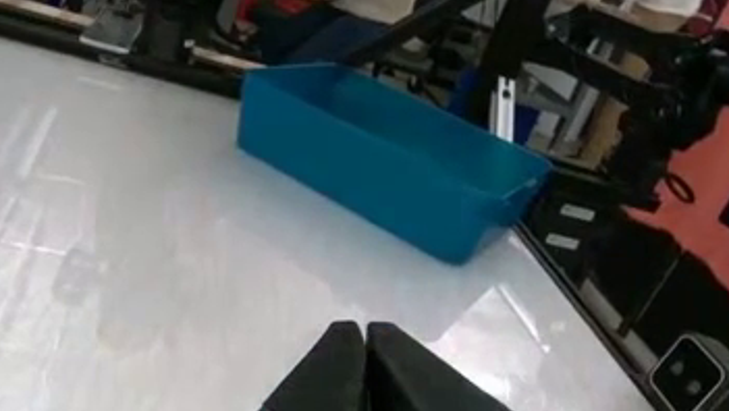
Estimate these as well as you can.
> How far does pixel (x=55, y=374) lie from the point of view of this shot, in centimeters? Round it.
29 cm
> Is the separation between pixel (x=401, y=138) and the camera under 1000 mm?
Yes
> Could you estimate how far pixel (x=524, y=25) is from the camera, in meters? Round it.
0.83 m
